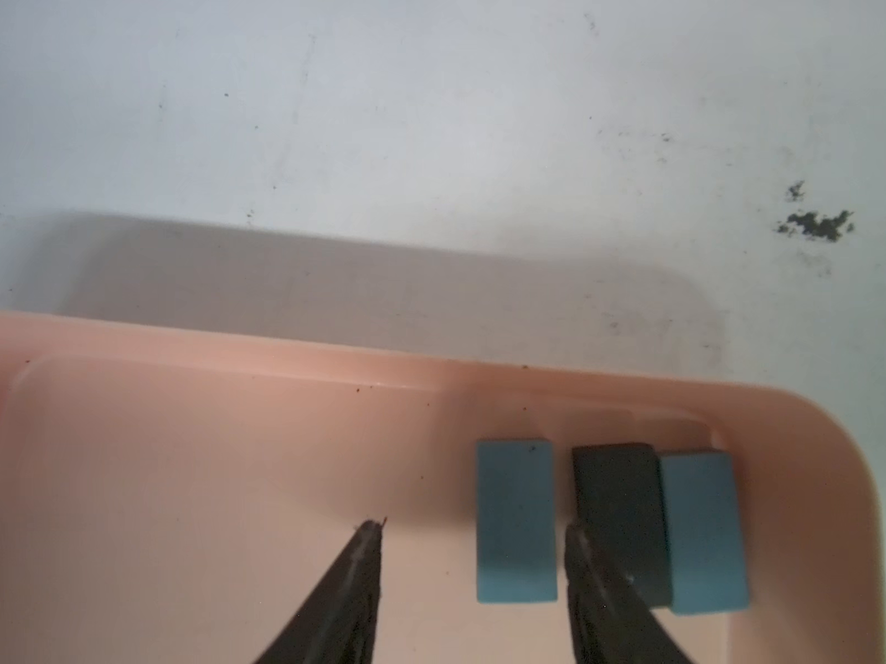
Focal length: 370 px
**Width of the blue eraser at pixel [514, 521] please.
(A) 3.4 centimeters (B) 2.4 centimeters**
(B) 2.4 centimeters

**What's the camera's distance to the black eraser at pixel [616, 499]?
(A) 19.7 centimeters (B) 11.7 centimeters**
(B) 11.7 centimeters

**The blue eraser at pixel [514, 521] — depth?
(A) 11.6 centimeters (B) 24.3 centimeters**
(A) 11.6 centimeters

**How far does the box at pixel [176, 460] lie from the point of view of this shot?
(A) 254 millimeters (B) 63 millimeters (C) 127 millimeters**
(C) 127 millimeters

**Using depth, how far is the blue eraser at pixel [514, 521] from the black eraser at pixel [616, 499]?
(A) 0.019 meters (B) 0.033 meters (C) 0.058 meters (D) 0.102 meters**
(B) 0.033 meters

